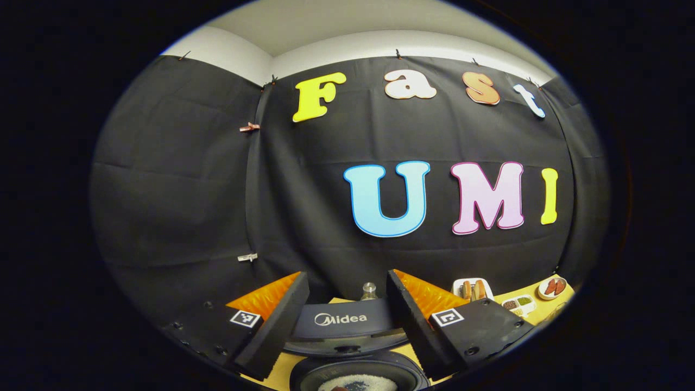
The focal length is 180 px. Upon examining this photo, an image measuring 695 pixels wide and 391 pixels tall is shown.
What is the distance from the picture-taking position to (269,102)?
902mm

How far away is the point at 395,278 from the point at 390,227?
50.5 centimetres

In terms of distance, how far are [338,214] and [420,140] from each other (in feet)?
1.519

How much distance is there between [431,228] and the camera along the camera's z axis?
56.6 centimetres

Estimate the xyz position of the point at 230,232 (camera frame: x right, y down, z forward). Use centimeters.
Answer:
(-55.1, 18.6, 65.7)

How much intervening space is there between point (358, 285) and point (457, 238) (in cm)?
44.7

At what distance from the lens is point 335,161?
2.325 ft

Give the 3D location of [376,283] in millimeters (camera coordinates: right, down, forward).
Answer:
(110, 395, 610)

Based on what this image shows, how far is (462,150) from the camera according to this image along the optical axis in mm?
532

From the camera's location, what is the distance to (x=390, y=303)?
11.8 cm

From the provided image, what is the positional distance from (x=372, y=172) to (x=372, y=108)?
0.331 meters

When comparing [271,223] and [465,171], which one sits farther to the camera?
[271,223]

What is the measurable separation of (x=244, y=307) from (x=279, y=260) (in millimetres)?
778

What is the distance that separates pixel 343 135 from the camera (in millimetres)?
698

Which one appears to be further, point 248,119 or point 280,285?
point 248,119

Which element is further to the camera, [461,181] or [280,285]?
[461,181]

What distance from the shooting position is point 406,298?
93 millimetres

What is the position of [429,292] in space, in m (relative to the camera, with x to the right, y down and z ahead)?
(0.059, 0.078, 0.097)

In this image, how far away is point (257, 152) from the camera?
2.746 ft

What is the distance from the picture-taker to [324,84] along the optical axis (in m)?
0.761

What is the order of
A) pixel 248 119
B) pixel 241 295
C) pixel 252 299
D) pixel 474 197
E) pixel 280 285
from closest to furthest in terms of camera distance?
1. pixel 252 299
2. pixel 280 285
3. pixel 474 197
4. pixel 241 295
5. pixel 248 119

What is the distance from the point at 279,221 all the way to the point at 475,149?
937 millimetres

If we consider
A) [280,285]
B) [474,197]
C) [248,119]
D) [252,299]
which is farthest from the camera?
[248,119]
